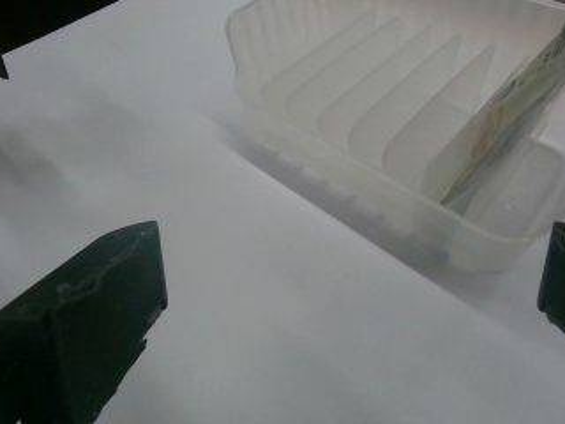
Verify: the packet at (507,105) has smaller depth from the camera than the spot at pixel (135,301). Format: JSON
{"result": false}
How far off is the spot at pixel (143,23) from whoever took this picture (centimetres)? Format: JSON
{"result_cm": 45.4}
Give an estimate of the distance between the spot at pixel (239,232) and the spot at pixel (122,394). Use centimetres. Format: JSON
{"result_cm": 11.6}
